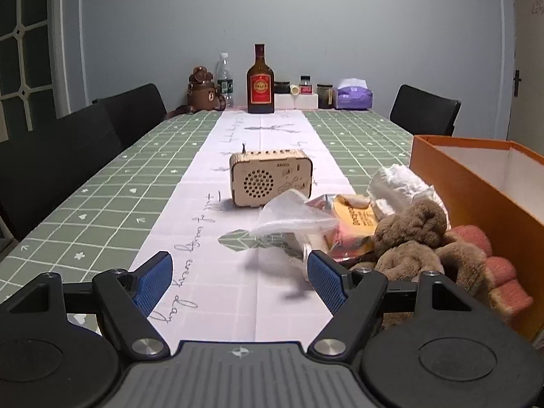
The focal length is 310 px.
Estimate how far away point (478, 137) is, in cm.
124.5
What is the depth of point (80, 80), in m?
1.257
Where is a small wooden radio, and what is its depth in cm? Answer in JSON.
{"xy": [260, 174], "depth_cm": 43.0}
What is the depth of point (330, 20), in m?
1.110
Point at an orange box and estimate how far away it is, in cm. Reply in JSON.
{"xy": [491, 172], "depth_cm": 38.4}
